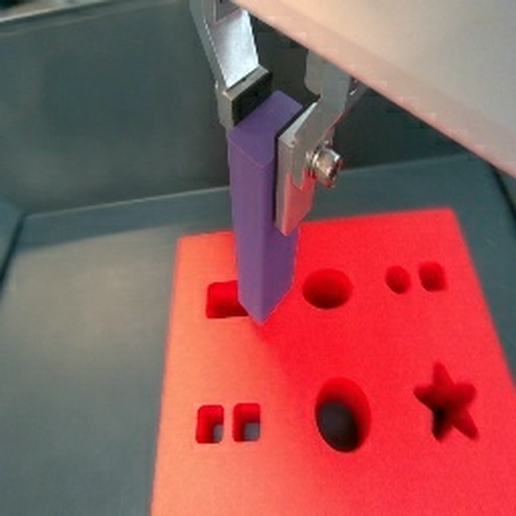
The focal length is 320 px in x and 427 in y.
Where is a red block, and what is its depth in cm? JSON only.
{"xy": [381, 381], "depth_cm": 20.8}
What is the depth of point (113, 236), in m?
0.351
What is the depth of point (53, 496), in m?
0.249
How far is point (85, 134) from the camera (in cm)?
32.6
